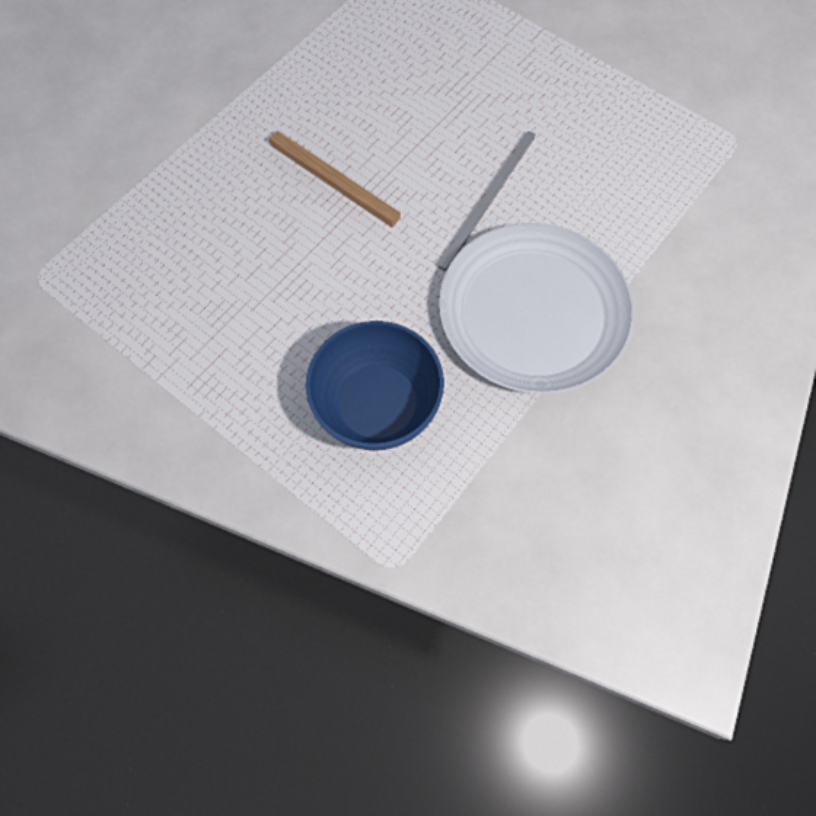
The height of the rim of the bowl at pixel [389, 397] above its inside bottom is 4.1 centimetres.
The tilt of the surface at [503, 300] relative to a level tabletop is 0°.
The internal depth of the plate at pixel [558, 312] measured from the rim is 1.5 centimetres.
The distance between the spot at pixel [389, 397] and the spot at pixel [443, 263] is 14.5 centimetres.
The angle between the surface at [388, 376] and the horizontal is 1°.
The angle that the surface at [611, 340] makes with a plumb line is 58°.
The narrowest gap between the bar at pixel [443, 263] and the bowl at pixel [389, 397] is 9.7 centimetres.
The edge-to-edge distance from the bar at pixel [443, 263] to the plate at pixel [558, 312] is 1.3 centimetres.
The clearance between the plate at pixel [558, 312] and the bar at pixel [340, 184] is 7.5 centimetres.
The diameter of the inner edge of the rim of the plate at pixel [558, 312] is 17.0 centimetres.
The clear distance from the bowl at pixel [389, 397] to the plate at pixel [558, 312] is 2.9 centimetres.
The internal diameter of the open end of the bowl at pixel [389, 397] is 10.6 centimetres.
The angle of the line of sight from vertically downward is 22°.
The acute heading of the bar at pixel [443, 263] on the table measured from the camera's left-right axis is 59°.
